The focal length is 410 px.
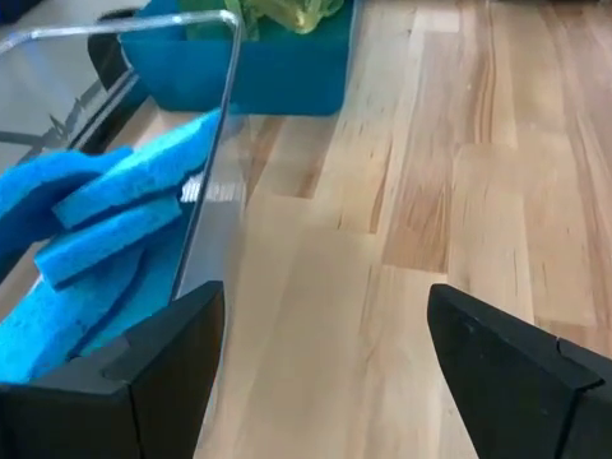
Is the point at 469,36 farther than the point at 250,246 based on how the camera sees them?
Yes

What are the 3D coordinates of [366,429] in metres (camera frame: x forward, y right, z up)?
(0.193, 0.028, -0.094)

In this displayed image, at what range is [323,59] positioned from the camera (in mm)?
310

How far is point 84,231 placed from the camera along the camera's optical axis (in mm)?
185

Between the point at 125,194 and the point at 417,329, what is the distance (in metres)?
0.16

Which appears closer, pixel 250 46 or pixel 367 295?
pixel 367 295

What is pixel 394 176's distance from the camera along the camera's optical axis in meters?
0.30

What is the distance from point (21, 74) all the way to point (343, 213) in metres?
0.23

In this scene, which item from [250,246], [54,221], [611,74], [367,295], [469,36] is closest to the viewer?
[54,221]

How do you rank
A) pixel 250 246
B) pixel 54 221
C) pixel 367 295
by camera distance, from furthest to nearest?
1. pixel 250 246
2. pixel 367 295
3. pixel 54 221

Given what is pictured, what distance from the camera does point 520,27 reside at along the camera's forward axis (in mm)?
411

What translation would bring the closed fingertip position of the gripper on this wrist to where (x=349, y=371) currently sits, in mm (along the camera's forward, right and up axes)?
(101, 15, -53)

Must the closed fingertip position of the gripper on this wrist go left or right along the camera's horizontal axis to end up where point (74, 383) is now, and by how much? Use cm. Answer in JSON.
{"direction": "left", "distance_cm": 3.9}

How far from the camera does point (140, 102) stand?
0.38m

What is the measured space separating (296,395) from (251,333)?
1.69 inches

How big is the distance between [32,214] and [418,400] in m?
0.20

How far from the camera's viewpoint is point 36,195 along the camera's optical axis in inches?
7.09

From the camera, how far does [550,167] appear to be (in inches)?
11.40

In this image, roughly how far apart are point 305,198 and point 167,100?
0.546ft

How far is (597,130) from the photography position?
30.9cm

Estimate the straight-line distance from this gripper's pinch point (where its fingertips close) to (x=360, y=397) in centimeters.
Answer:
11.3

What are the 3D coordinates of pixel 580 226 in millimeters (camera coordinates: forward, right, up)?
(256, 169, 2)

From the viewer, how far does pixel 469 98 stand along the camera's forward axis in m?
0.35

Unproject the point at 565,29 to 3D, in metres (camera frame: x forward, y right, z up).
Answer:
(0.402, 0.251, 0.193)

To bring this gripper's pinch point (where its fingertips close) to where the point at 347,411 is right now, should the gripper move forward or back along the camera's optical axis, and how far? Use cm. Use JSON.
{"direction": "forward", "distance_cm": 8.9}

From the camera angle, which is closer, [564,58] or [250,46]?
[250,46]
